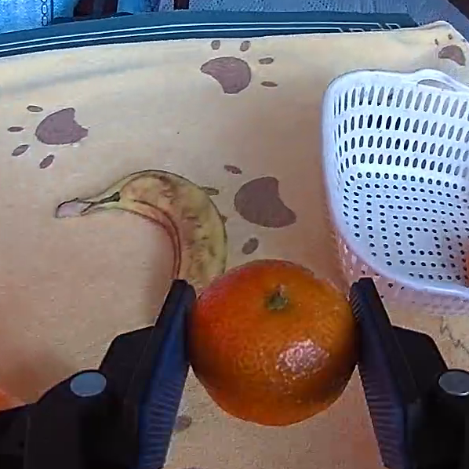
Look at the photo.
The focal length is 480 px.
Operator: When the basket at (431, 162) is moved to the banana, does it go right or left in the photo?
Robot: left
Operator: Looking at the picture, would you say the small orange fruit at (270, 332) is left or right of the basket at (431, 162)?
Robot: left
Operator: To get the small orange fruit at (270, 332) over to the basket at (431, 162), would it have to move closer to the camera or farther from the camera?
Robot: farther
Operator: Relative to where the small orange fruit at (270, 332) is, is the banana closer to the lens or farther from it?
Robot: farther
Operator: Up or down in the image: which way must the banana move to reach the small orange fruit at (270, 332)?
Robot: down
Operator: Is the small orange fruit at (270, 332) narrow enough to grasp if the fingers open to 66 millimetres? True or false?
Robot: true
